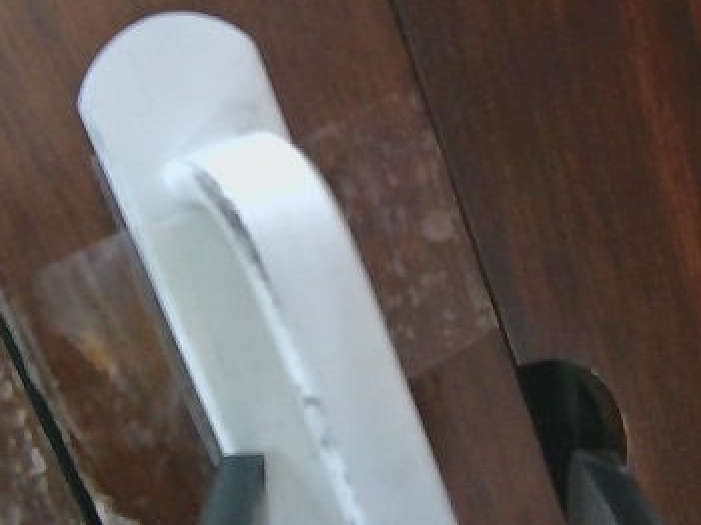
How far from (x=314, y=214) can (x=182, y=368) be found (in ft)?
0.138

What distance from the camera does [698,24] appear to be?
0.609 ft

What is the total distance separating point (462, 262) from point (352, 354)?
0.166 feet

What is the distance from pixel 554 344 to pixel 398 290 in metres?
0.036

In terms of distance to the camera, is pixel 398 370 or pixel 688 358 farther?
pixel 688 358

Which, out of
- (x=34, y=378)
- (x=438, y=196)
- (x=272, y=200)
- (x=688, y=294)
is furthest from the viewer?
(x=688, y=294)

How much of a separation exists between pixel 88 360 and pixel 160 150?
0.034 m

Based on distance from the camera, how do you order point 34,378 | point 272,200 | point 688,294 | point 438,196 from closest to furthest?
point 272,200 → point 34,378 → point 438,196 → point 688,294

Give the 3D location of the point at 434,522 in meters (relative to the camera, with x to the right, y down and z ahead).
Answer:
(0.012, 0.036, 0.131)

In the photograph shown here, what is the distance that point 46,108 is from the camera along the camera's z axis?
0.460 ft

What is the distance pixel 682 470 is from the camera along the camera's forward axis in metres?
0.192

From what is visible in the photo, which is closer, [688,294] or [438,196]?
[438,196]

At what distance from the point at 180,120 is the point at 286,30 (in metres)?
0.025

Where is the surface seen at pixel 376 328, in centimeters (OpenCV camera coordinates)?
(0.3, 0.9, 12.6)

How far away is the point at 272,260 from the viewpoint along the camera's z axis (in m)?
0.119

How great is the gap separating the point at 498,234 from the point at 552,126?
2.3cm

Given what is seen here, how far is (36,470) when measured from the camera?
14.3 centimetres

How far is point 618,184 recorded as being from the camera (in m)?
0.182

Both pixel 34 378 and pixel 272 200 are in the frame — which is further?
pixel 34 378

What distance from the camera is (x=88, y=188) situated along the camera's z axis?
14.3 cm

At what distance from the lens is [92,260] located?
14.4cm

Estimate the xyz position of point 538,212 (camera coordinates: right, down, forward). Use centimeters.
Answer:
(3.5, -0.9, 17.6)

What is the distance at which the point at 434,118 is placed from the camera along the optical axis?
0.167m
